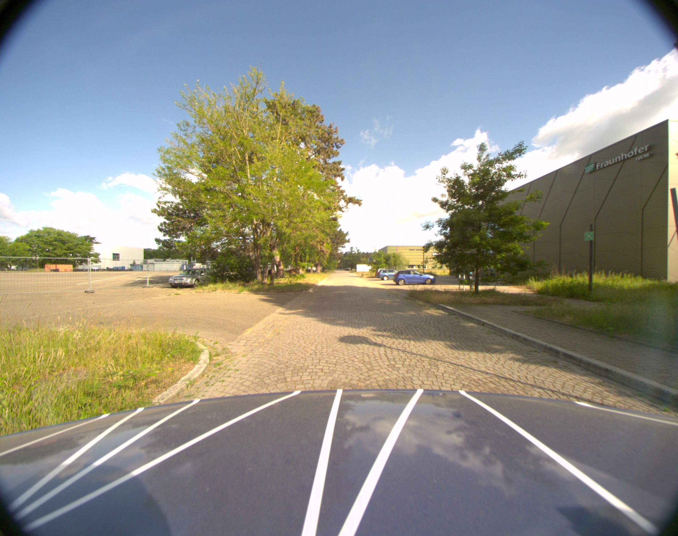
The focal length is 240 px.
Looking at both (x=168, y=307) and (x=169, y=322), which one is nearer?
(x=169, y=322)

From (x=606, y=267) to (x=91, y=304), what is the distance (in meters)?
30.7

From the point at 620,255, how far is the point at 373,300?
17.9 meters

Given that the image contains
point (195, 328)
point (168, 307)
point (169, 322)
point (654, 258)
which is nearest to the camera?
point (195, 328)

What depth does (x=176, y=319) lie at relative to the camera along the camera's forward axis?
7.58m

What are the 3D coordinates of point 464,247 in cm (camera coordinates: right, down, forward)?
(637, -120, 1223)

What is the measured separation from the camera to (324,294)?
14.9 meters

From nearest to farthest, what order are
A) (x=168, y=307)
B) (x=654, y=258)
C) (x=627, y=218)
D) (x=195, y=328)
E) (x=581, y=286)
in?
1. (x=195, y=328)
2. (x=168, y=307)
3. (x=581, y=286)
4. (x=654, y=258)
5. (x=627, y=218)

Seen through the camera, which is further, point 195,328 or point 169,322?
point 169,322

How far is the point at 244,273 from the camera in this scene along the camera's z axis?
1805 centimetres

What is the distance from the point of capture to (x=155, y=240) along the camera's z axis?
19524 millimetres

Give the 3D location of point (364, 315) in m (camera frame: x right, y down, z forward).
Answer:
(0.85, 1.56, 8.30)

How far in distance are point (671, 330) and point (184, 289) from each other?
2198 centimetres

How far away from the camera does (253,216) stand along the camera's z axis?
14101 mm

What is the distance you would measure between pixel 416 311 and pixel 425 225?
4839 mm

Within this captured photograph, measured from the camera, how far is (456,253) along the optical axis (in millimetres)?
12639

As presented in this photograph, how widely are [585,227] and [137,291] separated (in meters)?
32.7

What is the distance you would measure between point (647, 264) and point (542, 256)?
25.2 feet

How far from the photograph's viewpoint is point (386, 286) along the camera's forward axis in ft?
75.1

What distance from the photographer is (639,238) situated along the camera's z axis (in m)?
15.1

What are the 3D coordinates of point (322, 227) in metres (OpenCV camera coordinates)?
(-1.00, -2.48, 13.71)

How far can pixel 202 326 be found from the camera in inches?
271

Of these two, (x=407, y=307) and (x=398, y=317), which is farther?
(x=407, y=307)
